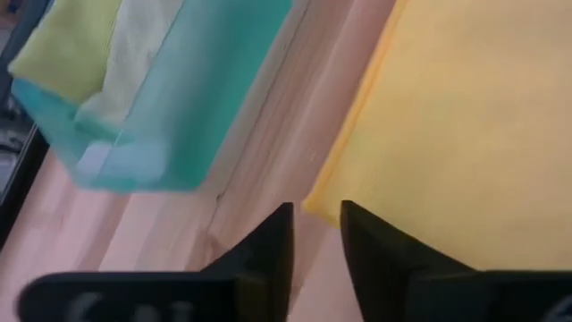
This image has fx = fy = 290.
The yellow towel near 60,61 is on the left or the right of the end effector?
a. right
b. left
b.
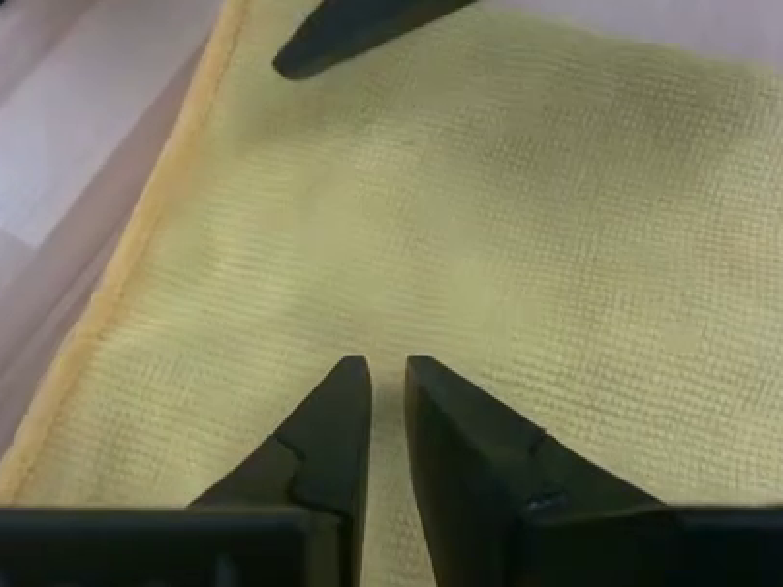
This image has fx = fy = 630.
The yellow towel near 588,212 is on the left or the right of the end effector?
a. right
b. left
a.
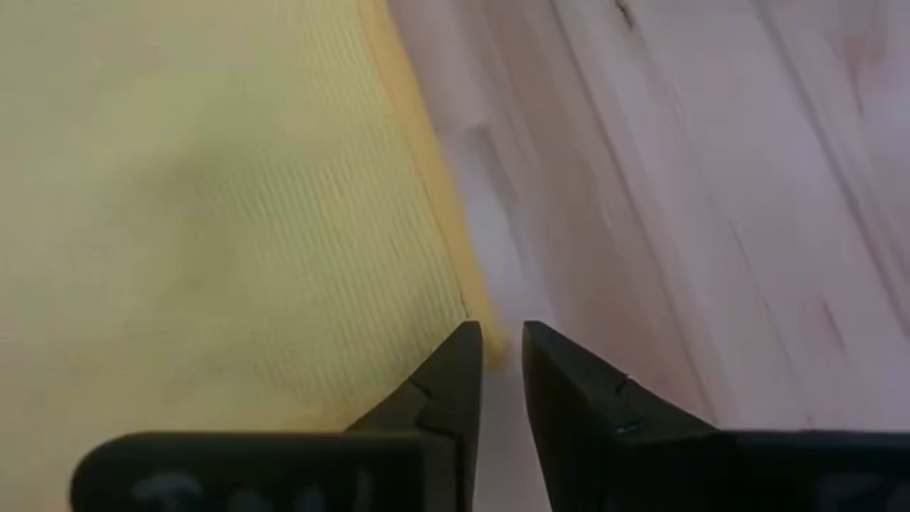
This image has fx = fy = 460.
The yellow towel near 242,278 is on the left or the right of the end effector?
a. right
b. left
b.
